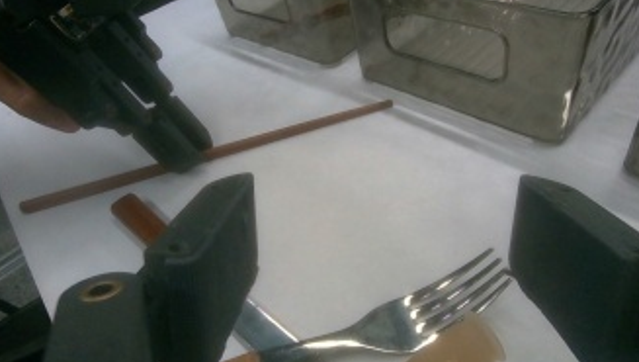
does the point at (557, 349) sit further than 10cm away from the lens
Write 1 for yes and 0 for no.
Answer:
1
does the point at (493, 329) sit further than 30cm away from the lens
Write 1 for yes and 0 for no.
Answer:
0
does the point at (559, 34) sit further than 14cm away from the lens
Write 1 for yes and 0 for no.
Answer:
1
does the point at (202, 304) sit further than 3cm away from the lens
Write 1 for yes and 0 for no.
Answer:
1
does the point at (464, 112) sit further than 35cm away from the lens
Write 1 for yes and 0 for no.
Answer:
0
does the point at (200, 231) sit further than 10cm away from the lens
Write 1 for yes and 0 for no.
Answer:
0
